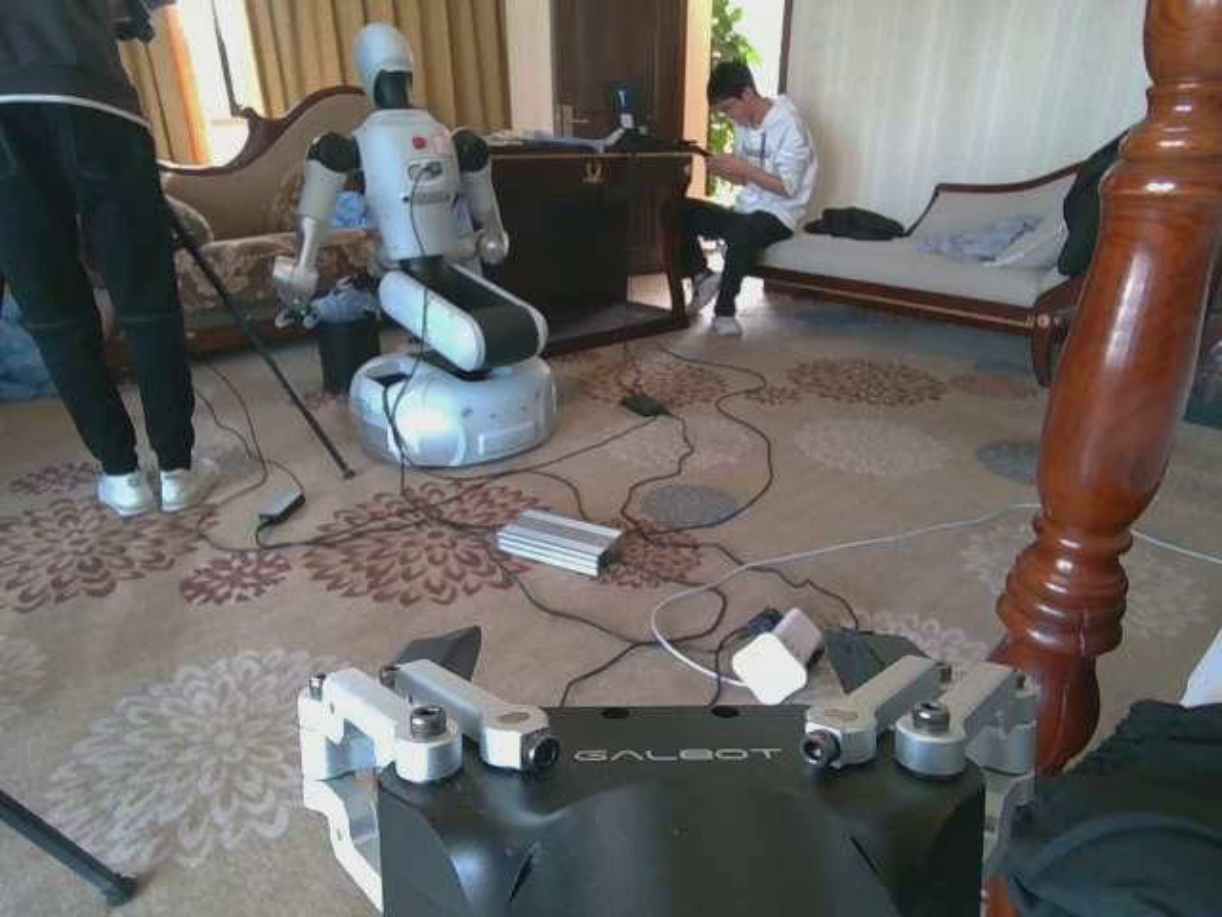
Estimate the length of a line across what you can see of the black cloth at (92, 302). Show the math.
Real span ≈ 78.6 cm
Opposite edges: (63, 105), (118, 472)
Span in pixels = sqrt((118 - 63)^2 + (472 - 105)^2) = 371 px
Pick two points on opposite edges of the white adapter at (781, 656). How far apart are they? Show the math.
Real span ≈ 9.8 cm
Opposite edges: (764, 635), (803, 684)
Span in pixels = sqrt((803 - 764)^2 + (684 - 635)^2) = 63 px
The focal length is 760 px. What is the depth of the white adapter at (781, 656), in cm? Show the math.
Distance = focal length * real span / span in pixels = 760 * 9.8 / 63 = 118.2 cm
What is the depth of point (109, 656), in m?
1.327
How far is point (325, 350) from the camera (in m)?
2.601
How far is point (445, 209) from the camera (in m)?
2.127
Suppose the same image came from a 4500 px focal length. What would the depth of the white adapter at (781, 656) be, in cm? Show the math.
Distance = focal length * real span / span in pixels = 4500 * 9.8 / 63 = 700.0 cm
